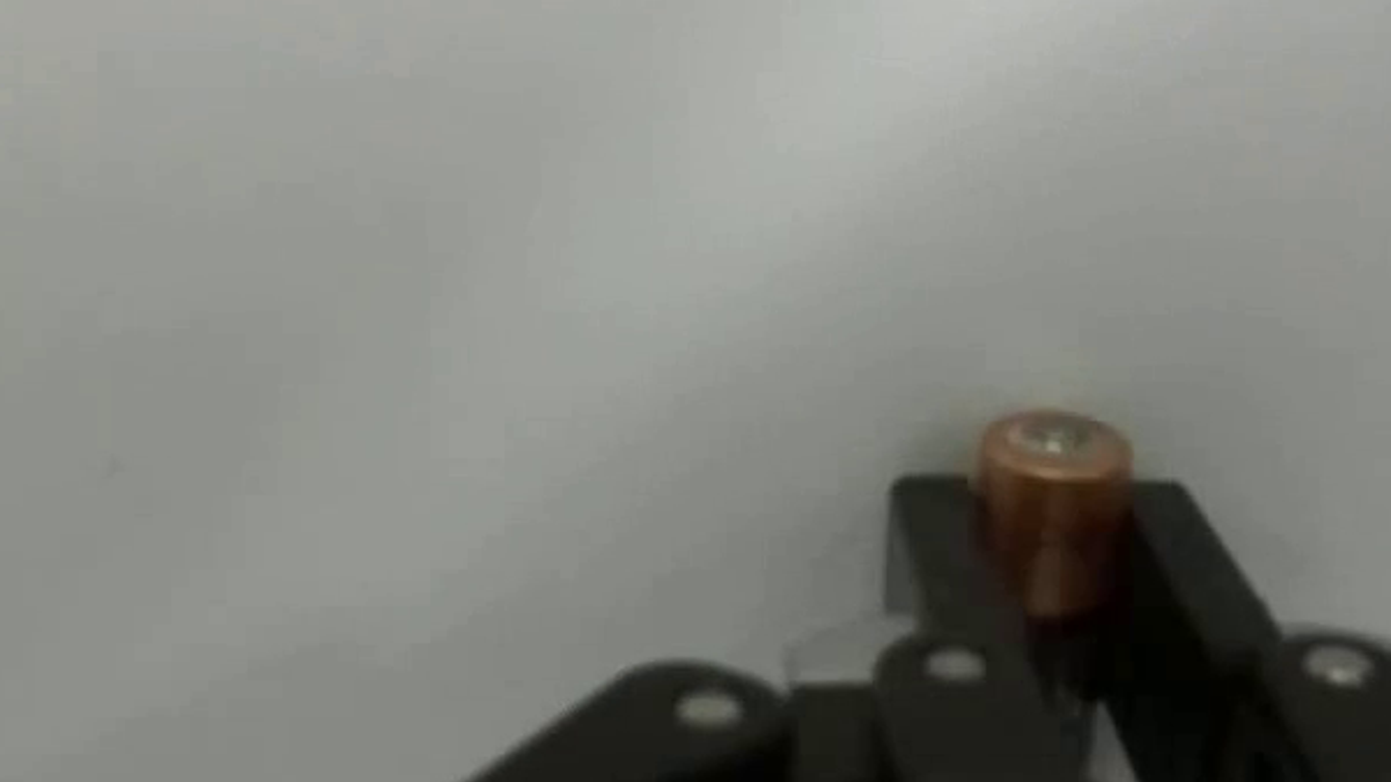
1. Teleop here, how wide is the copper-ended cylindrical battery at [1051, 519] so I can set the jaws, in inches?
approx. 0.5 inches
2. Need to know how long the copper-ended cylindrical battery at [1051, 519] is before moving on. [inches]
approx. 0.8 inches
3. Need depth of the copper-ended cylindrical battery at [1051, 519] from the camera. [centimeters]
approx. 15.3 centimeters
